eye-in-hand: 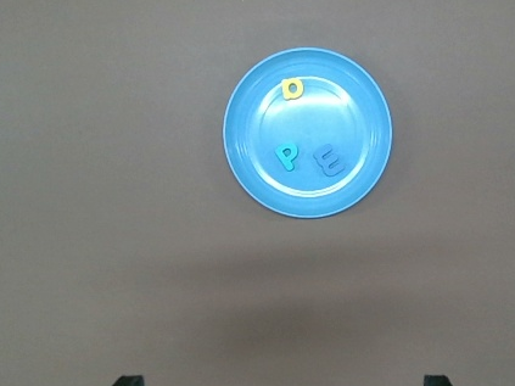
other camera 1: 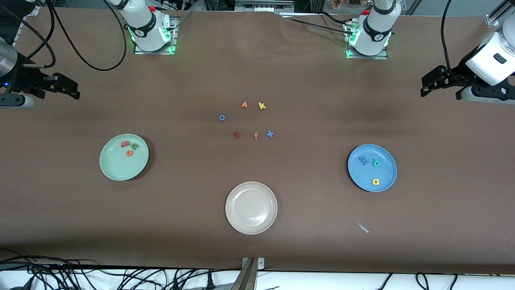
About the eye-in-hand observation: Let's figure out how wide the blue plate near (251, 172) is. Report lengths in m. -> 0.198 metres
